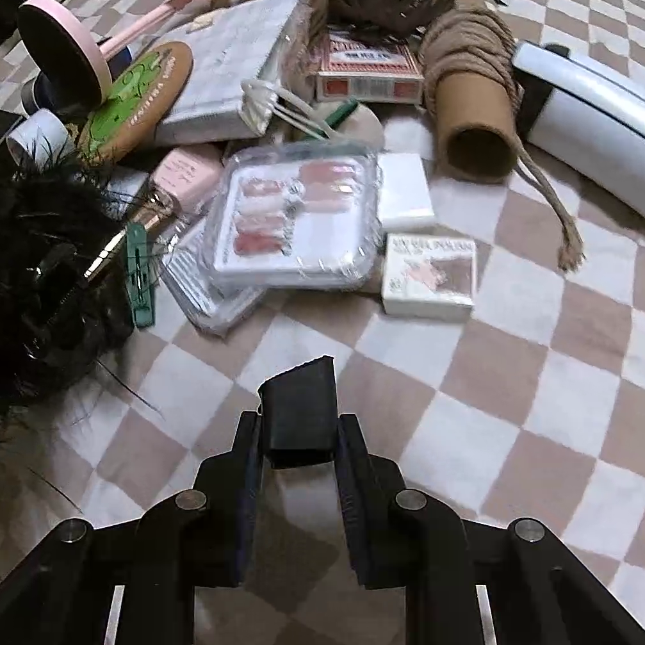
Query: Jaw opening for the small black block located at column 299, row 412? Measure in centimetres. A rough figure will do. Just the number.
Result: 2
Query: The small white gel polish box located at column 429, row 277 and the small black block located at column 299, row 412: which is further from the camera?
Result: small white gel polish box
Query: Checking: how far is the checked beige-and-white bedspread located at column 583, row 429 from my camera right now? Measure in centimetres. A rough figure will do. Just the number.
Result: 13
